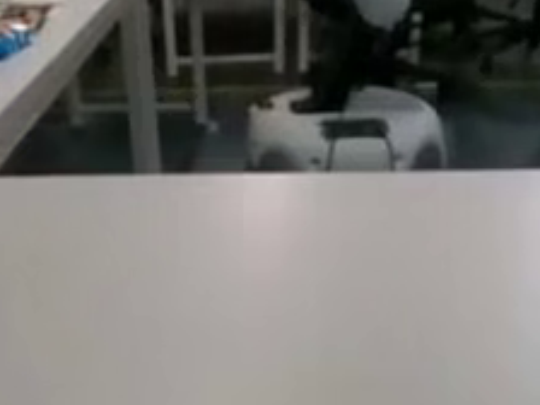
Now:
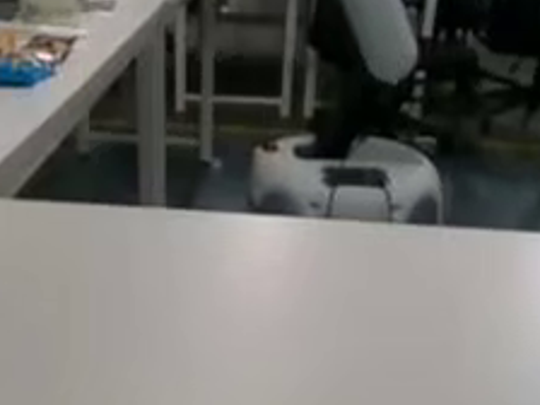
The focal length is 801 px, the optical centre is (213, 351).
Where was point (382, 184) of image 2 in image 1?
[382, 134]
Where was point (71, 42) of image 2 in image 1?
[46, 10]
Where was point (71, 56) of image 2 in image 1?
[46, 24]
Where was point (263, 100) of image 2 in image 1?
[256, 57]
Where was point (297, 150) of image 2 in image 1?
[293, 106]
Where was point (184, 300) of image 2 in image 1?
[166, 270]
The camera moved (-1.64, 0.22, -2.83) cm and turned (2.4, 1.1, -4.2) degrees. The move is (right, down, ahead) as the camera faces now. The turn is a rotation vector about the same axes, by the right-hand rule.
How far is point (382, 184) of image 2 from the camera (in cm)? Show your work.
Match in image 1: (382, 134)
Lens distortion: small
Corrected for the turn = (382, 134) rotated by (-2.4, -1.1, 4.2) degrees = (378, 183)
Shift in x = 378 - 382 = -4 px, too small to triangulate
Depth by eye ~ 222.4 cm
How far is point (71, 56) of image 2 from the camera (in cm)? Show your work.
Match in image 1: (46, 24)
Lens distortion: small
Corrected for the turn = (46, 24) rotated by (-2.4, -1.1, 4.2) degrees = (56, 50)
Shift in x = 56 - 71 = -15 px
Pixels from centre = 56 - 213 = -157 px
Depth = (focal length * move right - pixels from centre * move ahead) / shift = (801 * (-1.64) - (-157) * (-2.83)) / (-15) = (-1313.64 - 444.31) / (-15) = -1757.95 / (-15) = 117.2 cm
